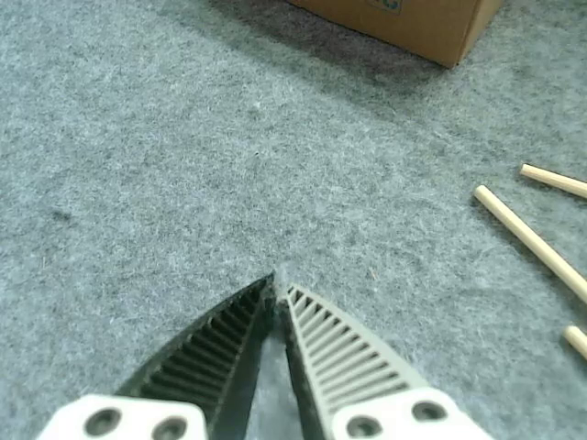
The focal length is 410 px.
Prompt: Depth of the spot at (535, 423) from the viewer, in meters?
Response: Its depth is about 0.141 meters.

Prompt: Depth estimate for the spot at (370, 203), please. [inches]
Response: The depth is 7.1 inches.

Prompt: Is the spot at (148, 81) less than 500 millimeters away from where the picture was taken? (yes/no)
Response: yes

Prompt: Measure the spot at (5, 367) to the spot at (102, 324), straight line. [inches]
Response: Just about 1.6 inches.

